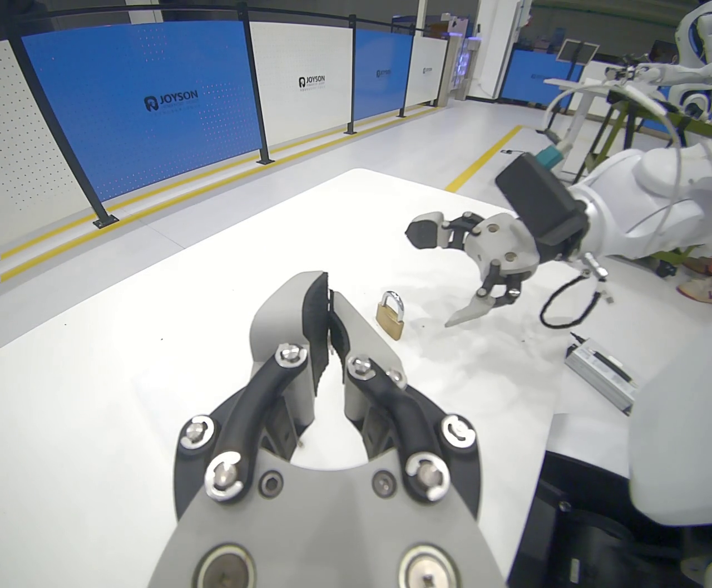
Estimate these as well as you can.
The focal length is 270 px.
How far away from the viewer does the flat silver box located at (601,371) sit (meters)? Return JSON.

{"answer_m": 0.876}

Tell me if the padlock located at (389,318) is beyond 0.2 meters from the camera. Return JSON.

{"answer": true}

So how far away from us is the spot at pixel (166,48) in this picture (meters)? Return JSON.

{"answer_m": 1.548}

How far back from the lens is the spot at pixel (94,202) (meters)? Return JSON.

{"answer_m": 1.614}

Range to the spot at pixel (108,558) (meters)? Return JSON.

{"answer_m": 0.186}

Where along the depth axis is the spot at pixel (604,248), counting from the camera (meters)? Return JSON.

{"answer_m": 0.252}

